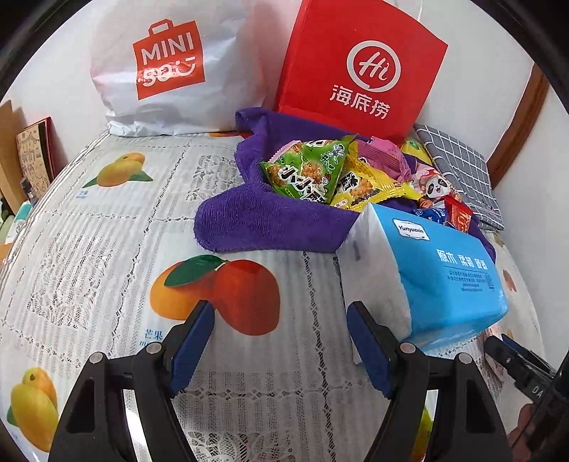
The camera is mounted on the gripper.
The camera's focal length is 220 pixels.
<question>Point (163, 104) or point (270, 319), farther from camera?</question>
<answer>Point (163, 104) is more distant.</answer>
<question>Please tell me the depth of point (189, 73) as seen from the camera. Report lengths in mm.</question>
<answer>Its depth is about 177 millimeters.</answer>
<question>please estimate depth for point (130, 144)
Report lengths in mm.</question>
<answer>Around 213 millimeters.</answer>
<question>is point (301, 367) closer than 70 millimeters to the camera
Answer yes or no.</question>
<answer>No.</answer>
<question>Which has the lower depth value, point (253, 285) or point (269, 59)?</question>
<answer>The nearer one is point (253, 285).</answer>
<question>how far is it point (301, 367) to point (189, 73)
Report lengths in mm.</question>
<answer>Just about 302 millimeters.</answer>
